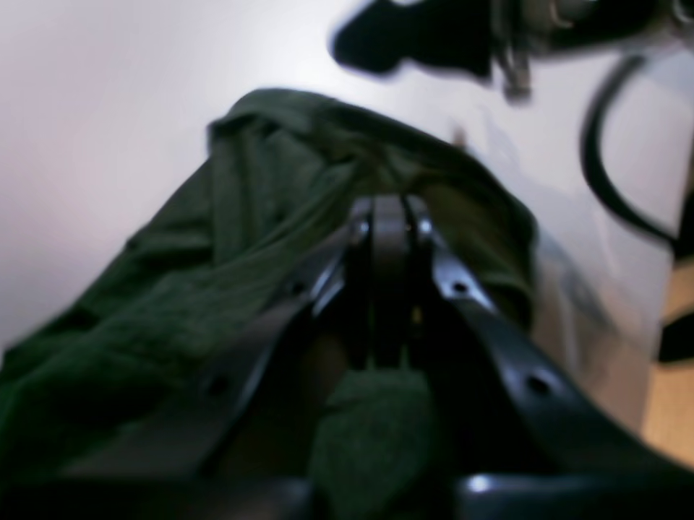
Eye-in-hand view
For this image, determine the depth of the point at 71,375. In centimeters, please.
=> Approx. 17.3 cm
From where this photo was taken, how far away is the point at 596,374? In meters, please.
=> Approx. 0.239 m
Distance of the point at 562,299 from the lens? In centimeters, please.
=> Approx. 25.6 cm
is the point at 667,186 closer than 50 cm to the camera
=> Yes
